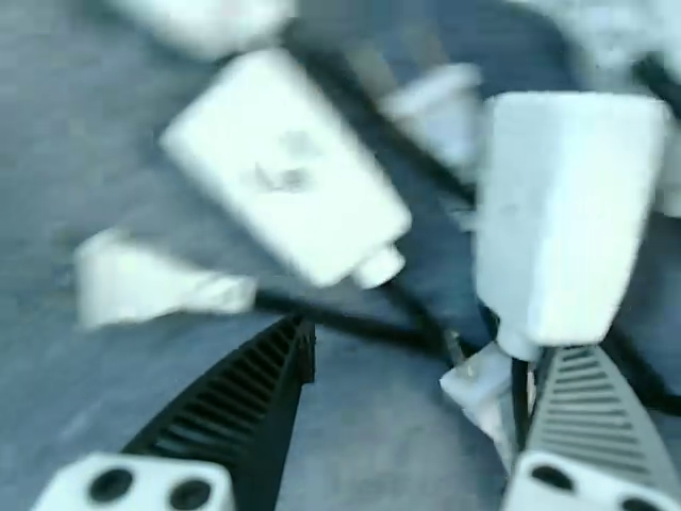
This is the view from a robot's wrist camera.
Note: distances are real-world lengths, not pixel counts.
> Say how far the spot at (478, 60) is from the spot at (647, 241).
2.4 inches
> How far away does the spot at (199, 28) sit from the point where this was shot?
4.5 inches
> How far is the spot at (584, 205) from the spot at (642, 300)?
1.9 inches
> The spot at (483, 444) is it farther from camera than the spot at (478, 60)? Yes or no?
yes
